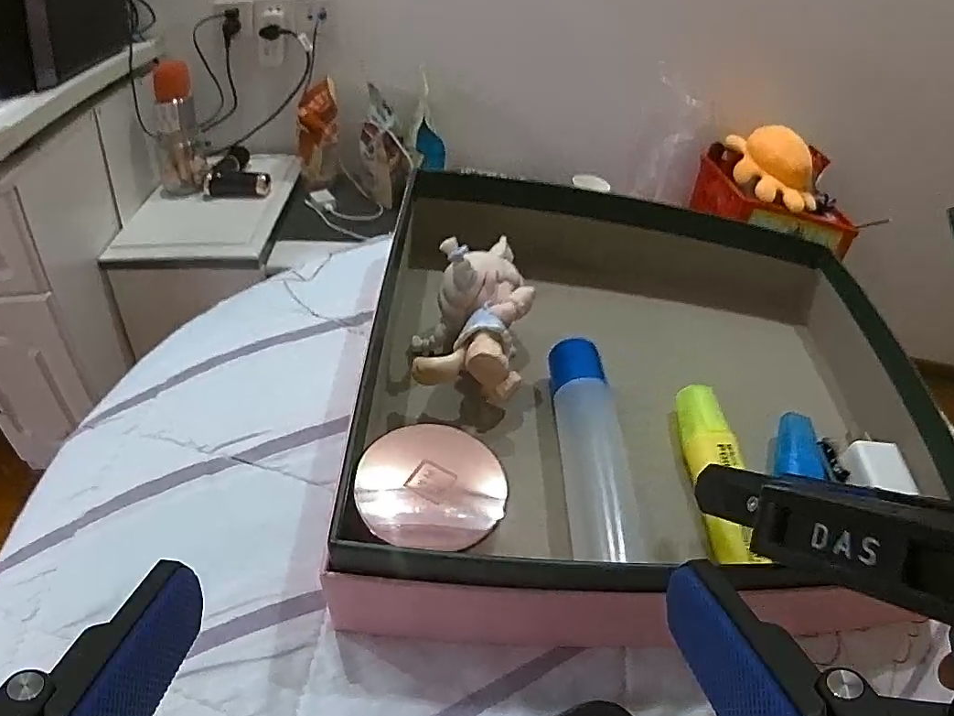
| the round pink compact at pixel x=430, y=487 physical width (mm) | 44 |
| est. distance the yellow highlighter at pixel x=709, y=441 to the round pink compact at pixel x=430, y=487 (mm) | 135 |
